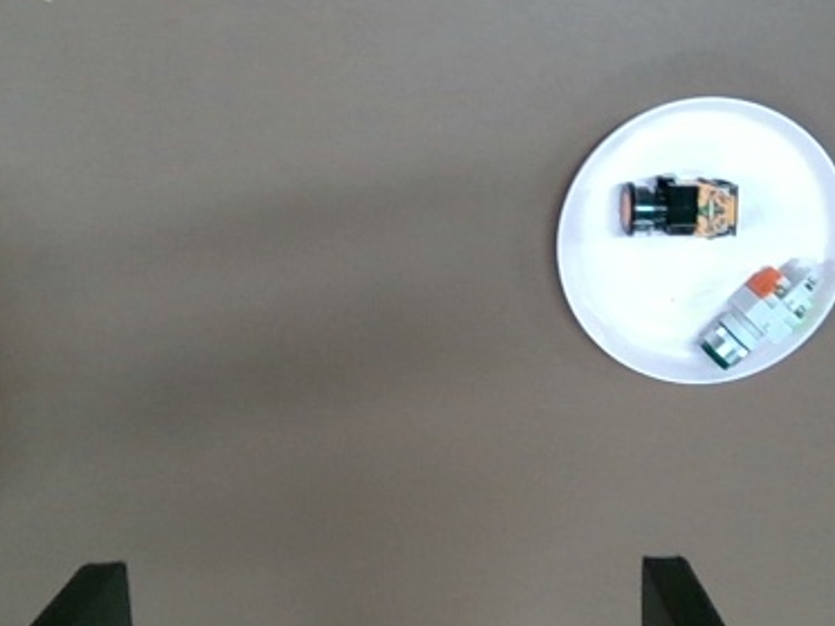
Does the white plate at (645, 295) lie left or right of the jaws? Answer: right
Can you tell how far the white plate at (645, 295) is from the camera? Answer: 57.0 centimetres
